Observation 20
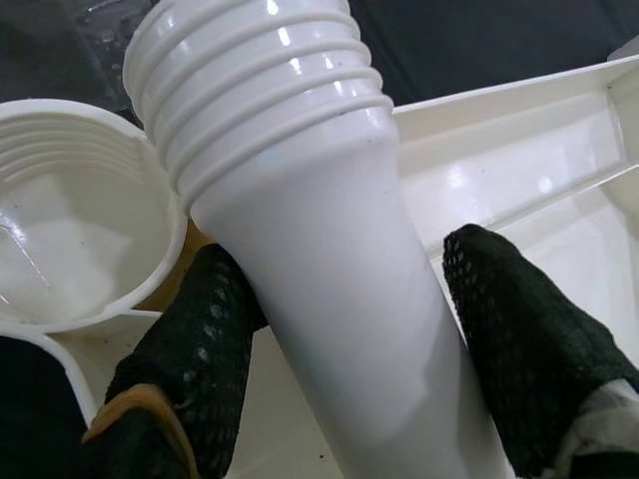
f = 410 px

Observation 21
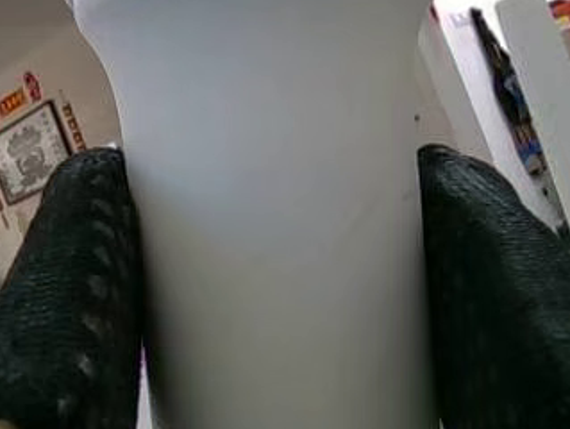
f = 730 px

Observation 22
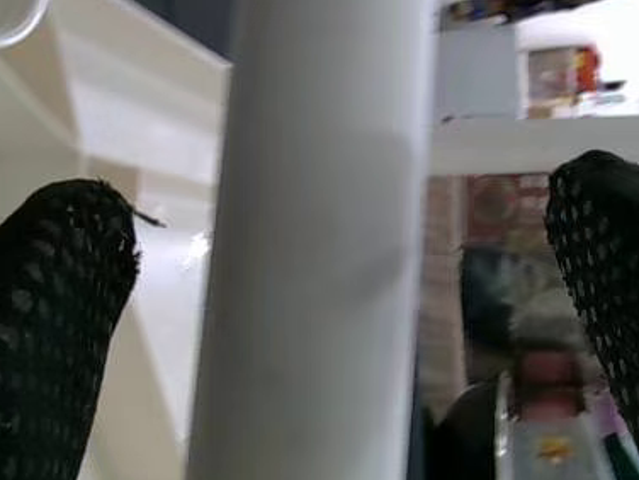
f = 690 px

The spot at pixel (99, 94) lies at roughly 9.3 in from the camera.
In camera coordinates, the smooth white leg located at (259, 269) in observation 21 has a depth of 2.9 in.
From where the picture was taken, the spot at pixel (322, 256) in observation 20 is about 2.8 in away.
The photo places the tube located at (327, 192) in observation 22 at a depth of 3.1 in.
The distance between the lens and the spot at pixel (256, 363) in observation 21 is 3.0 in.
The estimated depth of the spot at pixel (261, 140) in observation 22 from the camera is 3.3 in.
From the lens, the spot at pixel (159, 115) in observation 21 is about 2.9 in away.
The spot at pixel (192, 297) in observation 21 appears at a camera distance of 3.1 in.
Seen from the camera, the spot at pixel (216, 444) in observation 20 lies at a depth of 2.5 in.
